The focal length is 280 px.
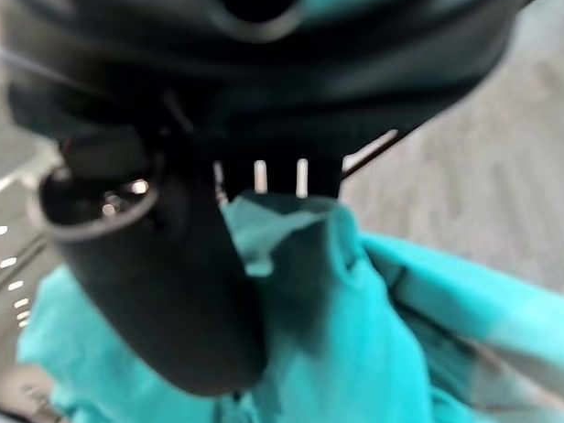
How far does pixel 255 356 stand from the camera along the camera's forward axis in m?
0.07

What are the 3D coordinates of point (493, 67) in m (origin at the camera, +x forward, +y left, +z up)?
(0.058, -0.044, 0.030)

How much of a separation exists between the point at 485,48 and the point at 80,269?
9.0 centimetres

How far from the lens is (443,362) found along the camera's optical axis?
86 millimetres

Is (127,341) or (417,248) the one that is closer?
(127,341)

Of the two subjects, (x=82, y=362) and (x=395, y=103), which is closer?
(x=395, y=103)

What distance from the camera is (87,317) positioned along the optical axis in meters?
0.10

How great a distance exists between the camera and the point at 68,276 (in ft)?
0.34

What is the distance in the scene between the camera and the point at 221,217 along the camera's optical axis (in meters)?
0.07

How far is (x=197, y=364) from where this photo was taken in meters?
0.07

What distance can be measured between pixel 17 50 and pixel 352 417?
103 mm

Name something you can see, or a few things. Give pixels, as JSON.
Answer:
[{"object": "teal garment", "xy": [373, 340]}]

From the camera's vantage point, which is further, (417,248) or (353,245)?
(417,248)

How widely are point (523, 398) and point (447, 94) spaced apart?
0.09 meters

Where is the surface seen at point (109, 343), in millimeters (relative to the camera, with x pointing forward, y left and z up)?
(93, 59, -46)

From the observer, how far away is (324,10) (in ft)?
0.14

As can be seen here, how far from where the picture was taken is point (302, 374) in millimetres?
72

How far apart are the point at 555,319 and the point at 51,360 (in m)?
0.17
